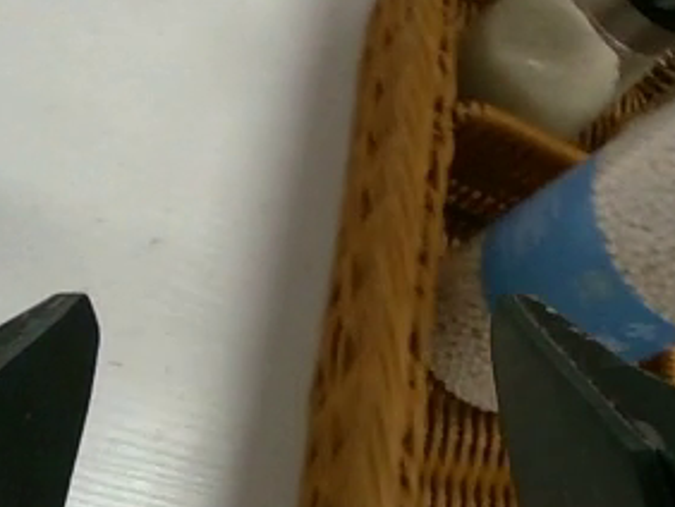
the spot at pixel 645,412 depth from viewpoint (millimeters): 94
the spot at pixel 276,398 compared to the spot at pixel 271,70, nearer: spot at pixel 276,398
sensor-to-spot at pixel 262,192 distance (millimeters): 323
